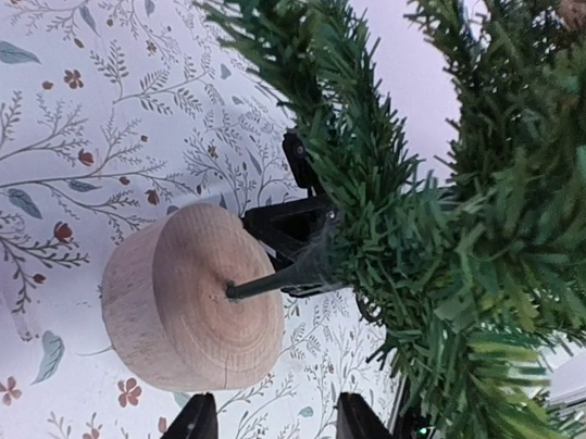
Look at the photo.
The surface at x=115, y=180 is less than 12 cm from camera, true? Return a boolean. false
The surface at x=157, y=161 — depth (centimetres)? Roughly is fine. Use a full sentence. Measured from the camera, the surface at x=157, y=161 is 26 cm away.
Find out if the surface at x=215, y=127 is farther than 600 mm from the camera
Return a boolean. false
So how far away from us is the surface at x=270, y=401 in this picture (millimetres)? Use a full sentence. The range from the camera to the surface at x=270, y=401 is 270 mm.
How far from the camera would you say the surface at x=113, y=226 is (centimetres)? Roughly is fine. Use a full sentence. From where the picture was taken, the surface at x=113, y=226 is about 20 cm away.
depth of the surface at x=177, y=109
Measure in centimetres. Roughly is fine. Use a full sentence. The surface at x=177, y=109 appears at a camera distance of 30 cm.
